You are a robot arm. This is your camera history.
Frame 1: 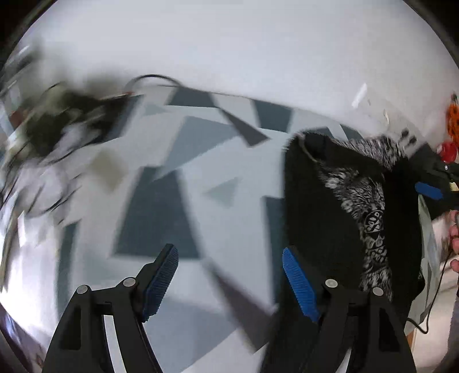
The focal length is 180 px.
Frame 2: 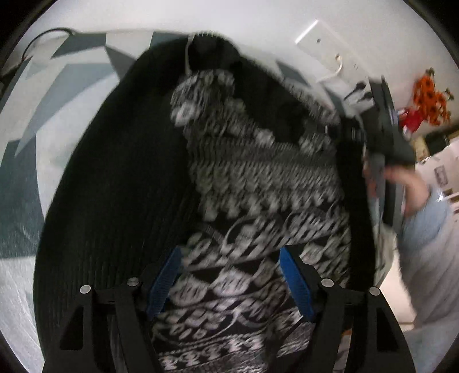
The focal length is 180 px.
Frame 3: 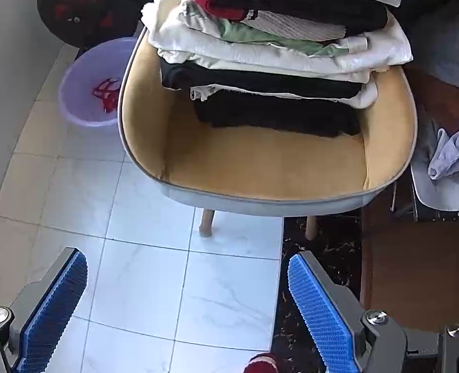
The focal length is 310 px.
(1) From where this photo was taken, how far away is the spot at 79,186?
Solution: 1.033 m
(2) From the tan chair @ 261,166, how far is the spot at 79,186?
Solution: 0.746 m
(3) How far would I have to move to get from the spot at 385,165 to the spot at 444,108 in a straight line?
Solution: 0.203 m
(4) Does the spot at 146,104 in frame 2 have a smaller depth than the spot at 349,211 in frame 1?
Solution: yes
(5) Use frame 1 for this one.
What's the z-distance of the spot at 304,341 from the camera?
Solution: 0.138 m
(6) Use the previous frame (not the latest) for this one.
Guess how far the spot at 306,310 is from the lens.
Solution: 0.065 m
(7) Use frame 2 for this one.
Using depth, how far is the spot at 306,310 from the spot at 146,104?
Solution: 0.218 m
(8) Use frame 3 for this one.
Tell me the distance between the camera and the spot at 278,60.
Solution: 0.470 m
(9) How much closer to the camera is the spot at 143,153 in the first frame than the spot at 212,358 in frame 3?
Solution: 0.597 m
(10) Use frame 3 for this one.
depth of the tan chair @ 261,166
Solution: 0.601 m
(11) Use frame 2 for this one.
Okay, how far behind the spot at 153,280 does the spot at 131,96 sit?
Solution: 0.072 m
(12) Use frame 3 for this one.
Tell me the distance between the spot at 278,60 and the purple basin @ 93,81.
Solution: 1.013 m
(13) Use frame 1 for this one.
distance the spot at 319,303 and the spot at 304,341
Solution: 0.146 m
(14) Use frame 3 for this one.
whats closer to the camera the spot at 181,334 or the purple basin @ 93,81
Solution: the spot at 181,334
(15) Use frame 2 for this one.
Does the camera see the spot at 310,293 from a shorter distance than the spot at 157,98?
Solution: yes
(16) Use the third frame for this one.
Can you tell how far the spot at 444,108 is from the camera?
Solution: 0.524 m
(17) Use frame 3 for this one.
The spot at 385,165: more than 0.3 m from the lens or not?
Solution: yes
